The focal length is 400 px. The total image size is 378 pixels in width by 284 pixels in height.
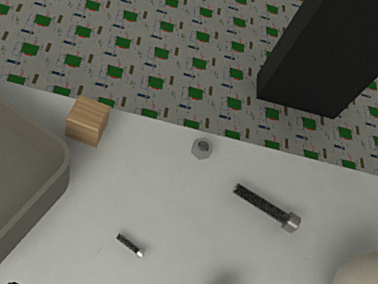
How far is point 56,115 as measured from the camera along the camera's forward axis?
1.052 feet

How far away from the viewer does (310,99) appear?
165.1 centimetres

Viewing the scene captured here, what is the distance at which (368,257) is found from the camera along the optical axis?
0.899ft

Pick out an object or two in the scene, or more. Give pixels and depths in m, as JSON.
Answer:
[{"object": "nut", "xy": [206, 145], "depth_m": 0.341}, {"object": "bolt", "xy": [130, 246], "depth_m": 0.276}]

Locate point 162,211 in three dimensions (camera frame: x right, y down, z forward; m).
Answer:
(-0.021, 0.053, 0.302)

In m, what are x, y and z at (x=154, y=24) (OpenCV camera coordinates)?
(-0.151, -0.507, 1.749)

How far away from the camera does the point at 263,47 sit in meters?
1.865

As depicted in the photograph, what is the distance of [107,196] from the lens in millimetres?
296

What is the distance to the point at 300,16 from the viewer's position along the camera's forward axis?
4.707 ft

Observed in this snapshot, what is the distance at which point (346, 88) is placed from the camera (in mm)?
1580

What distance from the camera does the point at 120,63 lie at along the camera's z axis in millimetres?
1580
